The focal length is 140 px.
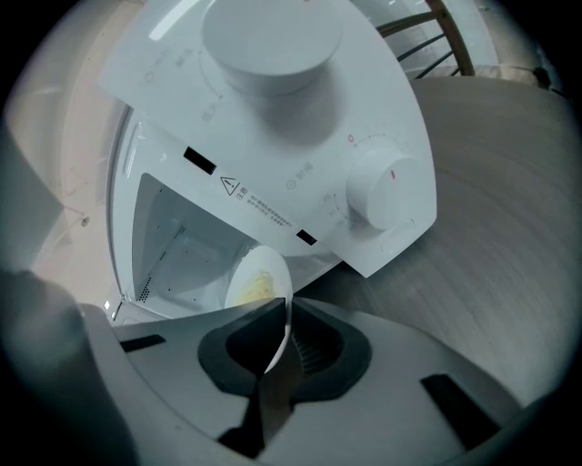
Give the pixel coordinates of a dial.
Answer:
[386,191]

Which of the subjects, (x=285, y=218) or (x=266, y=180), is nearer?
(x=266, y=180)

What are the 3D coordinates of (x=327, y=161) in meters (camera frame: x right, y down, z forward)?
(0.019, -0.035, 0.061)

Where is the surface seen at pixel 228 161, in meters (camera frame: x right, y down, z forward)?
(-0.029, -0.035, 0.059)

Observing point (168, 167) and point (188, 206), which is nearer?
point (168, 167)

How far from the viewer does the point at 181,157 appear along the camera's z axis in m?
0.071

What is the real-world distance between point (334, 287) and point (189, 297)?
0.337 metres

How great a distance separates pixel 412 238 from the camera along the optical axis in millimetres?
105

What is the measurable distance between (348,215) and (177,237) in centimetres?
45.9

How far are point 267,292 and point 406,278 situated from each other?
5.88 inches

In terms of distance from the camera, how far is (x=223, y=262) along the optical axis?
0.408 m

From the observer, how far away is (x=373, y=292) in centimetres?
13.8

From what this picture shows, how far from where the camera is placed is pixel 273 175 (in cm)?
6.5

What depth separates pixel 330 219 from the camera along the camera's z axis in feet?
0.273

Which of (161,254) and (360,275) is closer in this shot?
(360,275)

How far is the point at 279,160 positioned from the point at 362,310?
0.556 feet

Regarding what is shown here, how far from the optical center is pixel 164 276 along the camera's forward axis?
256mm

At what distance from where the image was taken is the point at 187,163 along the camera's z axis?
0.244ft
